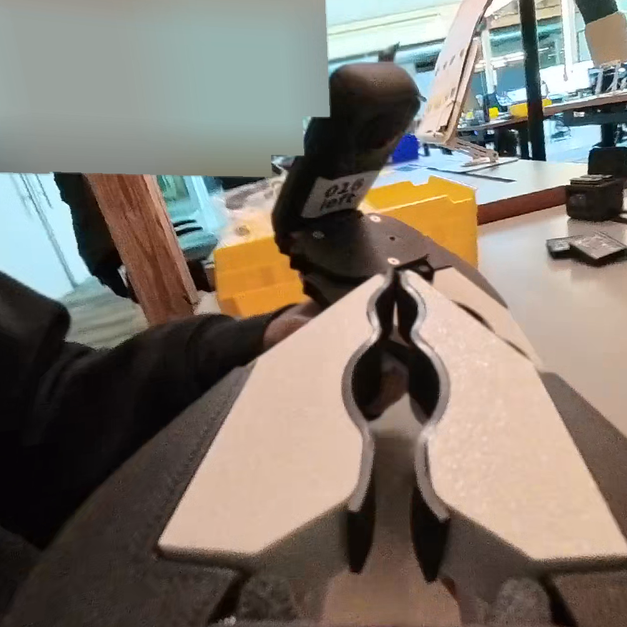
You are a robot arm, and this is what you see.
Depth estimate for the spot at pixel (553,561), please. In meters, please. 0.059 meters.
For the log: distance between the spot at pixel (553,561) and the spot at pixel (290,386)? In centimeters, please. 5.1 centimeters.
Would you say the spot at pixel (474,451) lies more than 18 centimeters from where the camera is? No.
